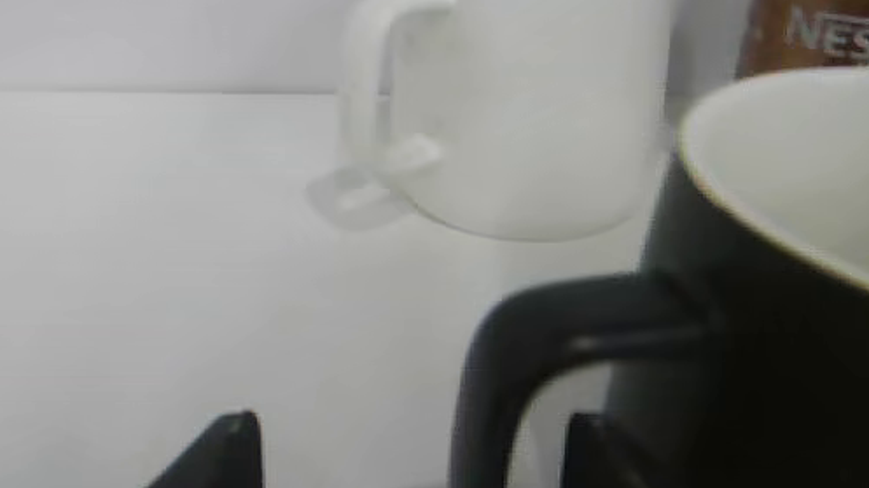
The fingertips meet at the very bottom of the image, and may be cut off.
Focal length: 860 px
So is the black cup near (831, 237) left of the fingers, or right of them? Tell me briefly. Right for the black cup near (831, 237).
